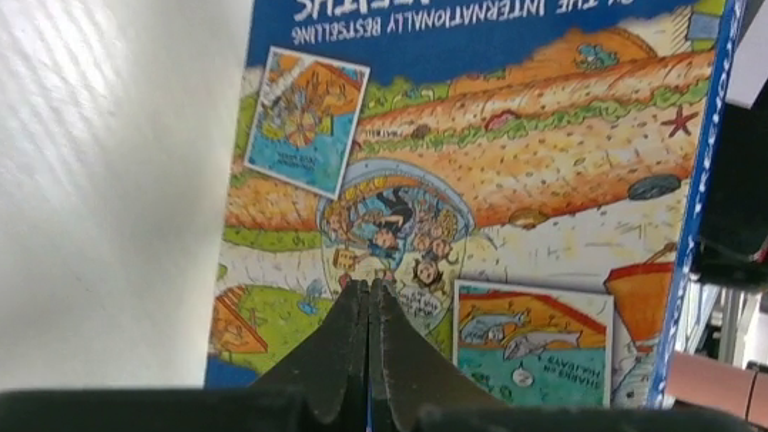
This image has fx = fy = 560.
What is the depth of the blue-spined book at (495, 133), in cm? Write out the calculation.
True size ≈ 13.2 cm
Opposite edges: (239, 101), (710, 161)
Size in pixels = √((710 - 239)² + (161 - 101)²) = 475 px
Distance from the camera = focal length × true size / size in pixels = 560 × 13.2 / 475 = 15.6 cm
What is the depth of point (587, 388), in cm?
13.1
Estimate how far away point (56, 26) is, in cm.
13.5
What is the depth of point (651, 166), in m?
0.123
